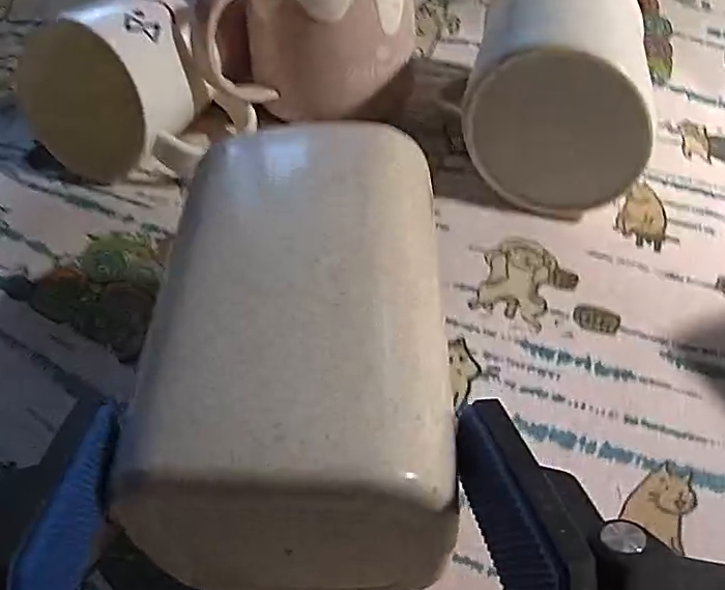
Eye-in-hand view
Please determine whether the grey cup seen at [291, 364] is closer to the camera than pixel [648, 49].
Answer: yep
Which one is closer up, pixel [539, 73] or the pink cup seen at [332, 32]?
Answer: Pixel [539, 73], it seems.
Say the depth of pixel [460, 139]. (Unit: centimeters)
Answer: Depth: 29.0 cm.
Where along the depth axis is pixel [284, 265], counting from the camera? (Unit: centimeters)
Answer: 12.7 cm or so.
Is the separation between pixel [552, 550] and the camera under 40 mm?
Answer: nope
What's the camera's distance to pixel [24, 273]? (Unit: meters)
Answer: It's about 0.224 m away.
